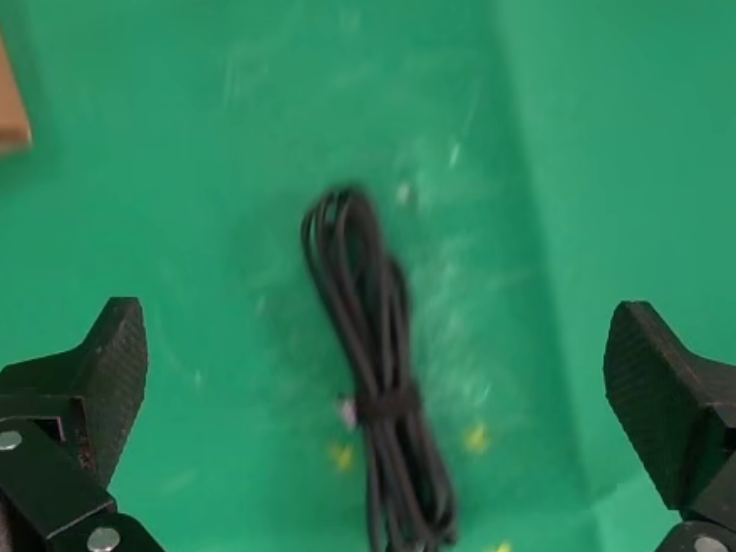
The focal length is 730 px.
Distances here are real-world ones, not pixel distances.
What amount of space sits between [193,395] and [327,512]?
8.5 centimetres

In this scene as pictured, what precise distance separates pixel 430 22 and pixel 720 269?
0.156m

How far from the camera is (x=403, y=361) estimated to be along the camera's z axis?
0.318m

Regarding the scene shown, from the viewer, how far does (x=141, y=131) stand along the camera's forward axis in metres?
0.325

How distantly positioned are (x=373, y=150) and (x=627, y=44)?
11.0 centimetres

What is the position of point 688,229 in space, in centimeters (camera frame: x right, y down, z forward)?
(13.0, -1.9, 30.2)

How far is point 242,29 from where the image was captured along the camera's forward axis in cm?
31.1

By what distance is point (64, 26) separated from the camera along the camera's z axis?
0.320 meters

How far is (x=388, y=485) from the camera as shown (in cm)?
32.6

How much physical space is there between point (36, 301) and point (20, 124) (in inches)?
3.31

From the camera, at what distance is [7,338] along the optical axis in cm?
35.3

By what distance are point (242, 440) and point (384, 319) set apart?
0.096 m

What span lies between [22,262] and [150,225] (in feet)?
0.228

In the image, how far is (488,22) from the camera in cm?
29.8

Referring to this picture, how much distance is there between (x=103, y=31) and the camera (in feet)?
1.044

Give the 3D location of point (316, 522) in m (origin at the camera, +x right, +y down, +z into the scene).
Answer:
(-0.026, 0.119, 0.349)

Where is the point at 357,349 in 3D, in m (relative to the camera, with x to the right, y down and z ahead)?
(-0.005, 0.032, 0.316)

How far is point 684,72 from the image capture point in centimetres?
29.2
